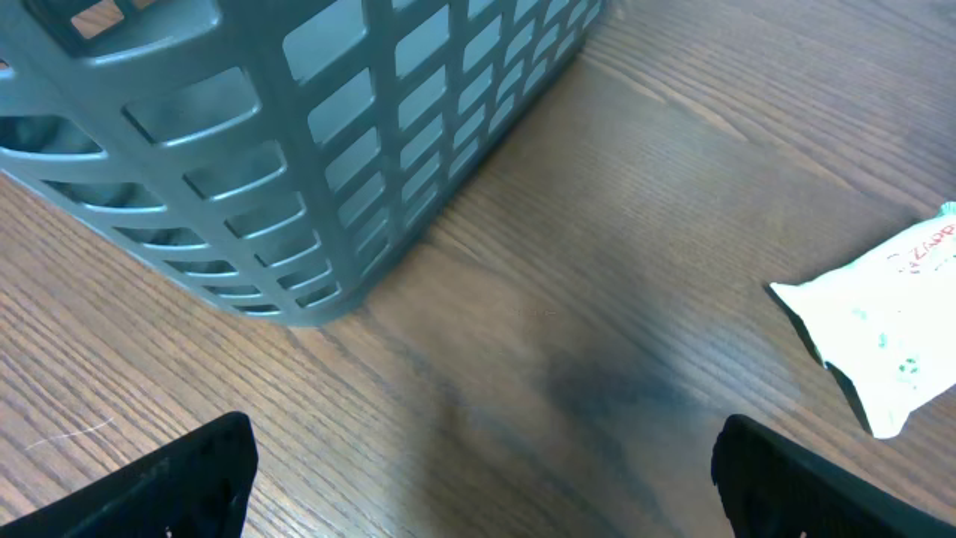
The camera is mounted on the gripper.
In the wrist image, what vertical offset does the basket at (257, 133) have from the end effector's pointing axis? Answer in a sentence.
Jog 5.2 cm up.
Need to know: does aligning with the basket require a leftward move of the jaws? Reply YES or NO.
YES.
How far do I need to slide sideways to line up with the packet? Tell me briefly.
Maybe 20.3 cm to the right.
How far should the end effector advance along its axis to be level with the basket? Tell me briefly.
Roughly 4.0 cm ahead of the tips.
How far must the end effector move forward until its tips are level with the packet? Answer in a sentence.
That'd be 14.4 cm.
